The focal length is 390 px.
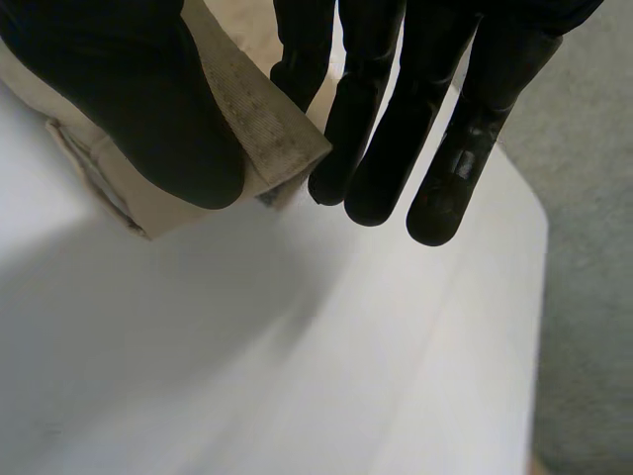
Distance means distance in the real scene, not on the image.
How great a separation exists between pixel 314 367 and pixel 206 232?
0.098m

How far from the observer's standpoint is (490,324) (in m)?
0.371

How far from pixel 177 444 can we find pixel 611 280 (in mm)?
726

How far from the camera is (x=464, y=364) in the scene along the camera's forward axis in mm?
322

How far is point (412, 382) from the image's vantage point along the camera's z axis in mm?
276

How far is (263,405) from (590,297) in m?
0.690

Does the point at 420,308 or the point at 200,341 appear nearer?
the point at 200,341

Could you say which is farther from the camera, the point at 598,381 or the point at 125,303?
the point at 598,381

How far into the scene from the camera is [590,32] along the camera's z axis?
0.510m

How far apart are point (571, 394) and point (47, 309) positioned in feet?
3.086

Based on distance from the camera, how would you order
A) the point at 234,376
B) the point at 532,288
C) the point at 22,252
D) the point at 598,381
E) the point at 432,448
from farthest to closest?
the point at 598,381 > the point at 532,288 > the point at 432,448 > the point at 234,376 > the point at 22,252

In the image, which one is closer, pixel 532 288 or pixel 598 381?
pixel 532 288

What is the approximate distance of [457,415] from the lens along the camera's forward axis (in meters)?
0.299

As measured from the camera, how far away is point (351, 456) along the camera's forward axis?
0.223 m

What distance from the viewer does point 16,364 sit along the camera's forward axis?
0.453 feet

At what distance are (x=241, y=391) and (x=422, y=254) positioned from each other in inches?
7.81

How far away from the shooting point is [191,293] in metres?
0.187

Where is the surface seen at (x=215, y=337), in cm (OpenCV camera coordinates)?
(-4.8, 5.1, 19.0)

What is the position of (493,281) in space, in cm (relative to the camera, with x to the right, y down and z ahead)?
(18.6, 4.9, 40.1)

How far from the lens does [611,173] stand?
1.867 ft

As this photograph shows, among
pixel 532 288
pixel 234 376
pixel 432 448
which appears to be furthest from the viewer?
pixel 532 288

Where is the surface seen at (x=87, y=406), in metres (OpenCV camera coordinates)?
(-0.087, 0.066, 0.149)

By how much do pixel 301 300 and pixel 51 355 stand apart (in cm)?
12.5
